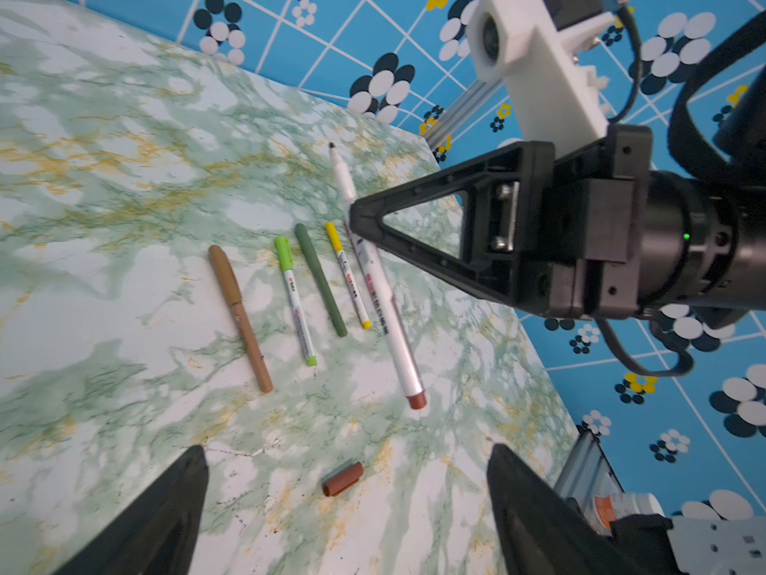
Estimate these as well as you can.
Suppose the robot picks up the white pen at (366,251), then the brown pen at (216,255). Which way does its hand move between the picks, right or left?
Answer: left
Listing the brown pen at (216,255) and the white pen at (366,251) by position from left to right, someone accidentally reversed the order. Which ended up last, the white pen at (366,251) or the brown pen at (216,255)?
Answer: the brown pen
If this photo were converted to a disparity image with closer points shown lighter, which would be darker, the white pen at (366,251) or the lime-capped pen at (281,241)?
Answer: the lime-capped pen
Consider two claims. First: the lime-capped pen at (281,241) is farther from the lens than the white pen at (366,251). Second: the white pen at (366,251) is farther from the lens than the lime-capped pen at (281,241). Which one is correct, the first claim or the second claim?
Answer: the first claim
